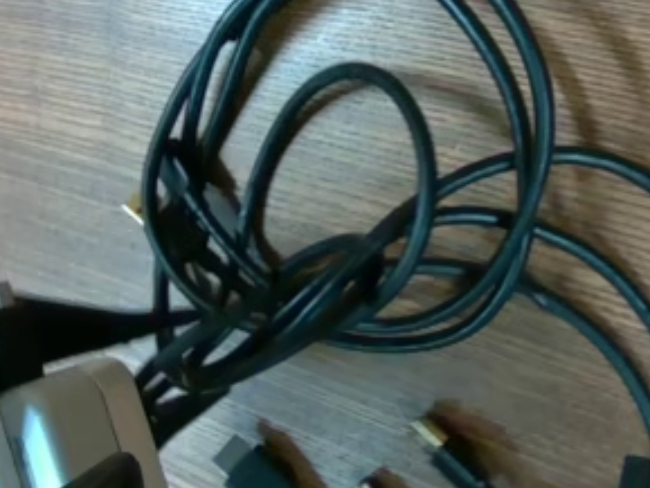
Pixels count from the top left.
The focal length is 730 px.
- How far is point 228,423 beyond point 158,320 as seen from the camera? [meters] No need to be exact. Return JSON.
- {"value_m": 0.07}
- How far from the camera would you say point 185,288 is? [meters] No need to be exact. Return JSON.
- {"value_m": 0.27}
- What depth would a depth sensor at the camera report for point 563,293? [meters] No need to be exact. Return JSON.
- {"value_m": 0.23}
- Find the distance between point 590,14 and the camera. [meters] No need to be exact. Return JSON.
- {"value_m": 0.21}
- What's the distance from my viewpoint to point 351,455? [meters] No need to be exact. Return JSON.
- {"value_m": 0.28}
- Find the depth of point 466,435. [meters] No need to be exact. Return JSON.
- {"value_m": 0.25}
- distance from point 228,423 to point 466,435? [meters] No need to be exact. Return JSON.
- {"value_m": 0.10}
